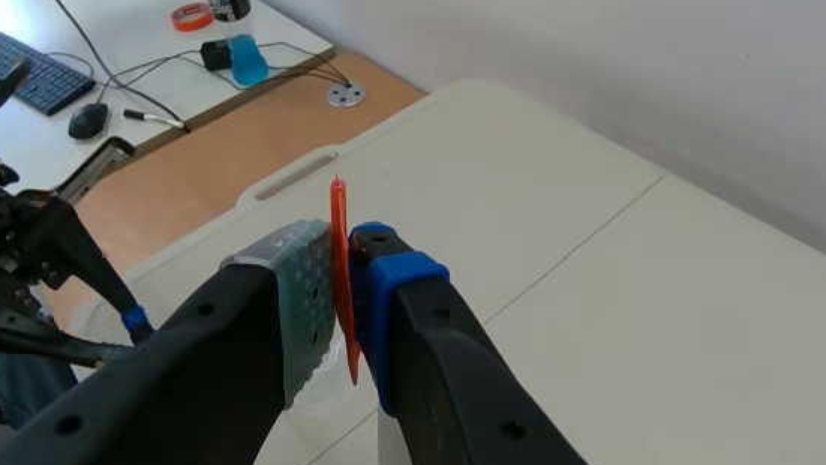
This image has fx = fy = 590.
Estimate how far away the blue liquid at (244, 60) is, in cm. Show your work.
Physical span ≈ 9.3 cm
Endpoints: (233, 37), (256, 83)
Apparent span = √((256 - 233)² + (83 - 37)²) = 51 px
Depth = focal length · physical span / apparent span = 590 · 9.3 / 51 = 107.6 cm
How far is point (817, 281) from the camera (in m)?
0.48
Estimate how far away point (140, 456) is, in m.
0.07
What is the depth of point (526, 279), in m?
0.51
